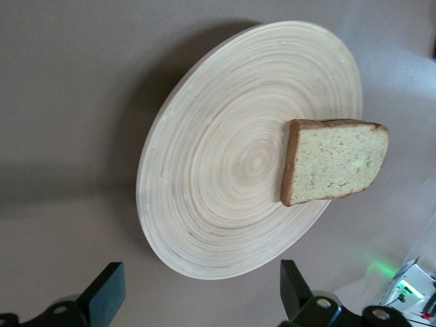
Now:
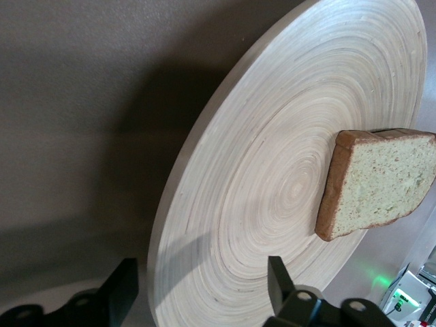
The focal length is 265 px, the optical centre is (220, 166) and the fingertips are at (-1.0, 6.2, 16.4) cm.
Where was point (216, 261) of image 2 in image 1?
[189, 205]
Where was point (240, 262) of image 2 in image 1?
[211, 211]
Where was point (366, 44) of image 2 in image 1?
[296, 57]
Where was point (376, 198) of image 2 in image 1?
[327, 174]
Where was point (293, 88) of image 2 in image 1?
[238, 88]
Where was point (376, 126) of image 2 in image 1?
[326, 117]
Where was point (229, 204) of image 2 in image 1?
[196, 165]
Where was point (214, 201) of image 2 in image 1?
[183, 160]
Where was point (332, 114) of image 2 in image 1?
[281, 106]
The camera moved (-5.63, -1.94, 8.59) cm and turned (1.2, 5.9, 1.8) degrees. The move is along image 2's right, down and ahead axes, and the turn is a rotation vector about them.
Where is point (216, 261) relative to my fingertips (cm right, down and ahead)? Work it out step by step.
In image 1: (189, 205)
Lens distortion: small
Corrected for the turn = (189, 205) rotated by (-1.2, -5.9, -1.8) degrees = (162, 213)
Disparity in x = 162 − 216 = -54 px
Pixels from centre = 162 − 220 = -58 px
Depth = (focal length × move right − pixels from centre × move ahead) ÷ disparity = (265 × (-5.63) − (-58) × 8.59) ÷ (-54) = (-1491.95 − (-498.22)) ÷ (-54) = -993.73 ÷ (-54) = 18.4 cm
Right of the camera = (x − centre x) × depth ÷ focal length = (216 − 220) × 18.4 ÷ 265 = -0.3 cm
Down from the camera = (y − centre y) × depth ÷ focal length = (261 − 166) × 18.4 ÷ 265 = 6.6 cm
Offset = (right, down, depth) − fingertips = (-0.3, 6.6, 18.4) − (-1.0, 6.2, 16.4) = (0.7, 0.4, 2.0) cm
Between the fingers? no
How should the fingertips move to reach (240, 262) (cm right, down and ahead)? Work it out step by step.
In image 1: (211, 211)
Lens distortion: small
Corrected for the turn = (211, 211) rotated by (-1.2, -5.9, -1.8) degrees = (185, 218)
Disparity in x = 185 − 240 = -55 px
Pixels from centre = 185 − 220 = -35 px
Depth = (focal length × move right − pixels from centre × move ahead) ÷ disparity = (265 × (-5.63) − (-35) × 8.59) ÷ (-55) = (-1491.95 − (-300.65)) ÷ (-55) = -1191.3 ÷ (-55) = 21.7 cm
Right of the camera = (x − centre x) × depth ÷ focal length = (240 − 220) × 21.7 ÷ 265 = 1.6 cm
Down from the camera = (y − centre y) × depth ÷ focal length = (262 − 166) × 21.7 ÷ 265 = 7.9 cm
Offset = (right, down, depth) − fingertips = (1.6, 7.9, 21.7) − (-1.0, 6.2, 16.4) = (2.6, 1.7, 5.3) cm
Between the fingers? no
